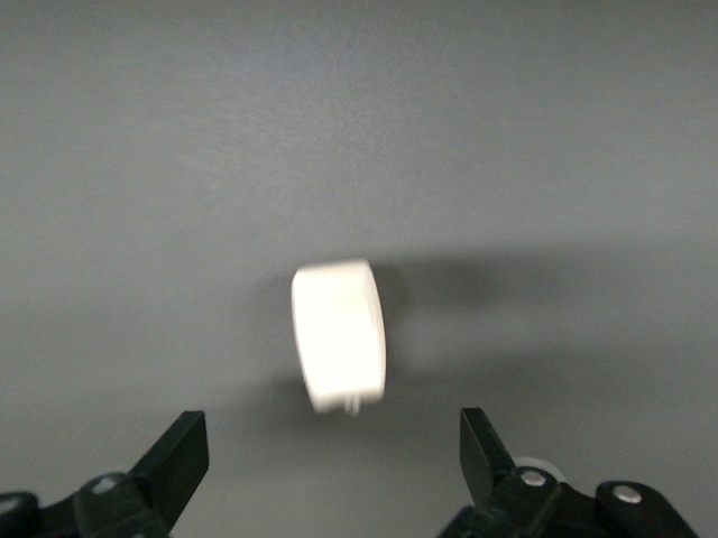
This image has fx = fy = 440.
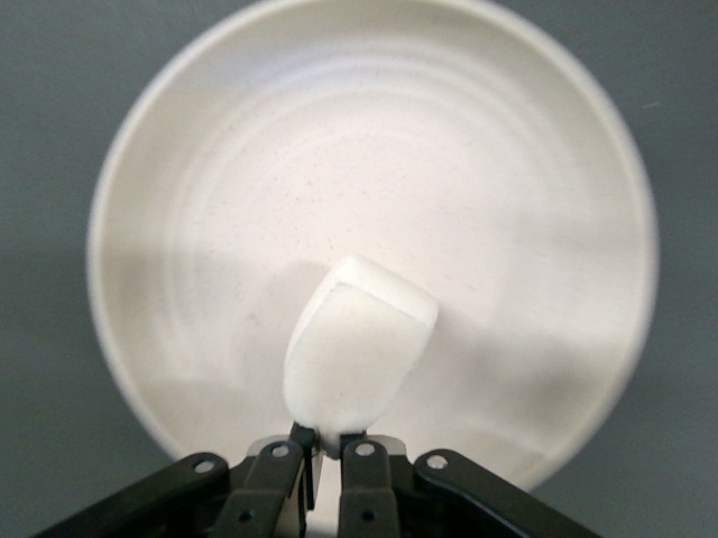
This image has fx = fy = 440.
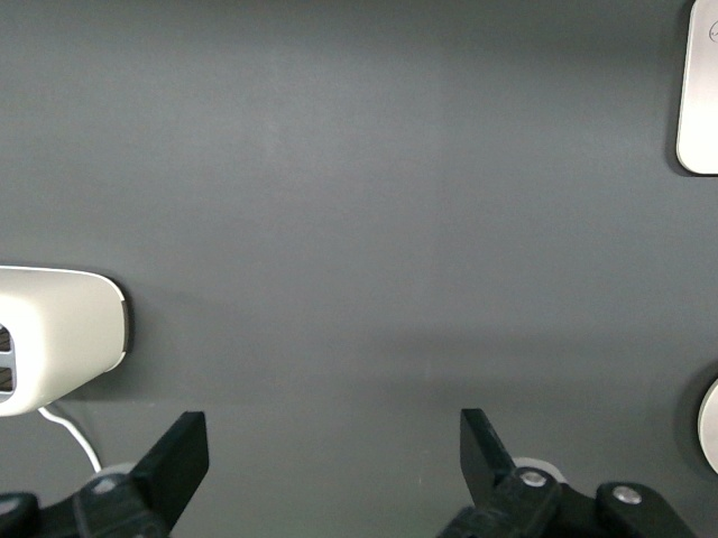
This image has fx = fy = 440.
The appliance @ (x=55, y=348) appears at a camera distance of 442 mm.
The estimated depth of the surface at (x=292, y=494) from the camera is 615 mm.
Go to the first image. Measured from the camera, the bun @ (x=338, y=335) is 181 mm away.
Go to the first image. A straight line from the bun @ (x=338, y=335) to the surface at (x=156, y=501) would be 87 mm long.
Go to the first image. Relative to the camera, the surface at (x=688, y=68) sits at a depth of 208 mm.
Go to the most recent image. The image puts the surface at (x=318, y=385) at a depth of 593 mm.
